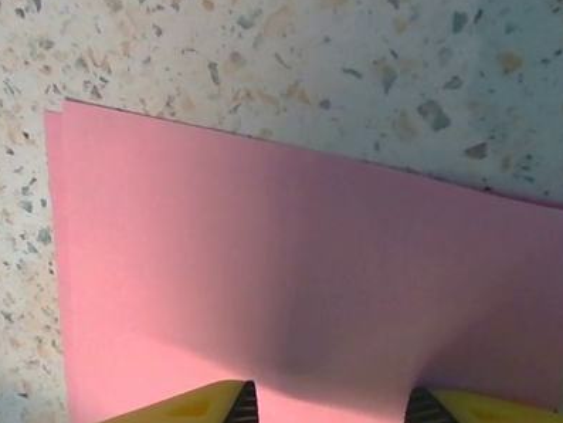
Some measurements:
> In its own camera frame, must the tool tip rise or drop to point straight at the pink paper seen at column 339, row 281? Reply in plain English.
Aiming the end effector at the pink paper seen at column 339, row 281 requires, in the camera image, a move up.
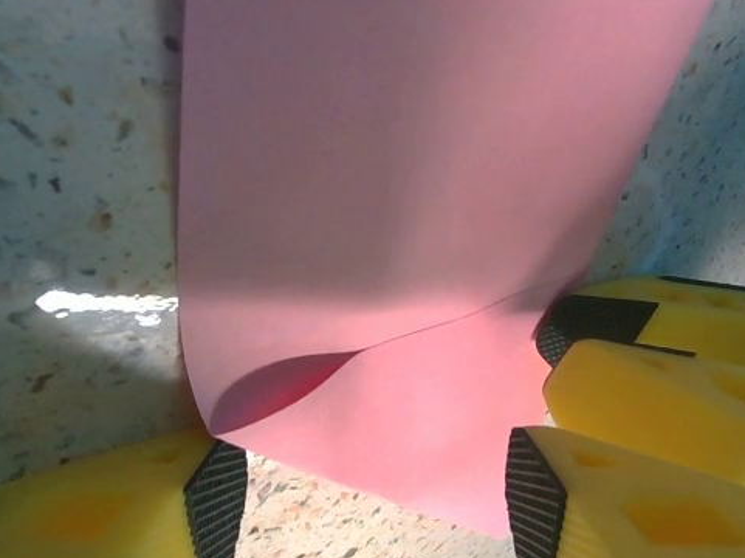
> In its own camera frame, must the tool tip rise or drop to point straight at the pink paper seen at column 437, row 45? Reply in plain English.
Aiming the end effector at the pink paper seen at column 437, row 45 requires, in the camera image, a move up.
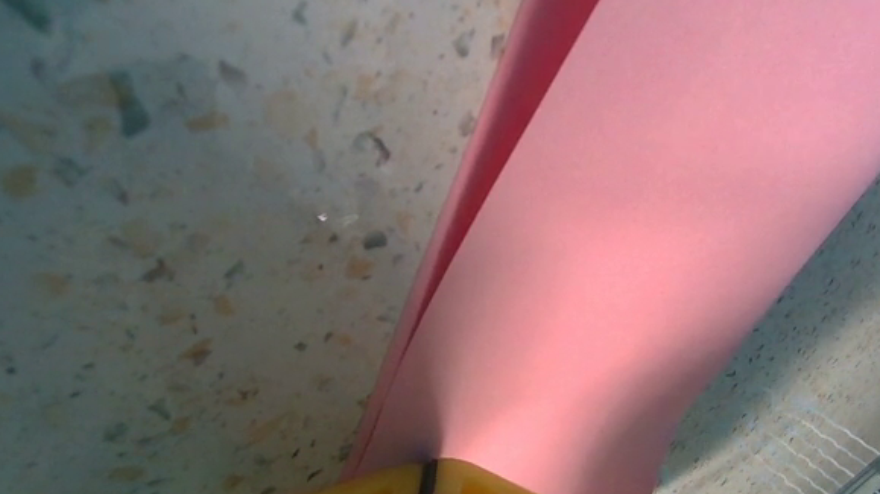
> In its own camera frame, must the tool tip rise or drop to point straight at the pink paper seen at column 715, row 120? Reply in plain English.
Aiming the end effector at the pink paper seen at column 715, row 120 requires, in the camera image, a move up.
